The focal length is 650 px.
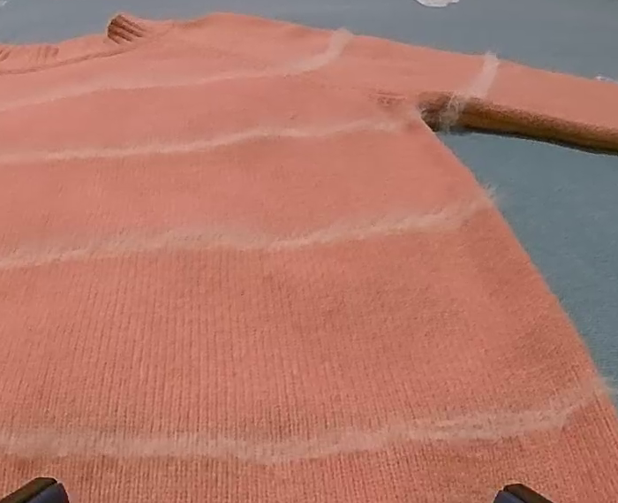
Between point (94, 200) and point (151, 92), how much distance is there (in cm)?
12.7

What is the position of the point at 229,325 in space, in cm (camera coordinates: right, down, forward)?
(-2.3, 2.2, 19.1)

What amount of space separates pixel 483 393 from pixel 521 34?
457 millimetres

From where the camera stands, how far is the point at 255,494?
14.2cm

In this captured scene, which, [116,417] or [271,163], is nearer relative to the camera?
[116,417]

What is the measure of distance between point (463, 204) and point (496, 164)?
64 mm

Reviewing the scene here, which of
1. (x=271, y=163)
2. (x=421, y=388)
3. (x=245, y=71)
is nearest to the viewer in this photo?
(x=421, y=388)

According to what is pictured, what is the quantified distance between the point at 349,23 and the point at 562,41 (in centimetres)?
19.2

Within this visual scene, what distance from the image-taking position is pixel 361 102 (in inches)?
13.42

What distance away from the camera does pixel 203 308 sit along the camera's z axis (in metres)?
0.198

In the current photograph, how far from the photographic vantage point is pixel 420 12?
1.899 feet

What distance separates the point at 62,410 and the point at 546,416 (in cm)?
12.8

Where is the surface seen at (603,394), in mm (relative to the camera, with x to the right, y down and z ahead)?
(82, 37, 166)

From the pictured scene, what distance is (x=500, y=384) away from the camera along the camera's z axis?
17.2 centimetres

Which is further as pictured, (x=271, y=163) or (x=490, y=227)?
(x=271, y=163)

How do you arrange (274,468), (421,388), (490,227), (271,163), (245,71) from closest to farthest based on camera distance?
(274,468) < (421,388) < (490,227) < (271,163) < (245,71)

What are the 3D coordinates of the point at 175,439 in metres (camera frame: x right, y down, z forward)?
(-0.033, 0.046, 0.155)

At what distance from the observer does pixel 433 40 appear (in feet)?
1.627

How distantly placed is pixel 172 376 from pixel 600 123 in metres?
0.271

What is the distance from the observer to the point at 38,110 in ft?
1.142

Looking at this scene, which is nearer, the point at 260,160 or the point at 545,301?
the point at 545,301

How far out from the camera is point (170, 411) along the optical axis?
0.162 m

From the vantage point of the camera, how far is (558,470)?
5.77 inches
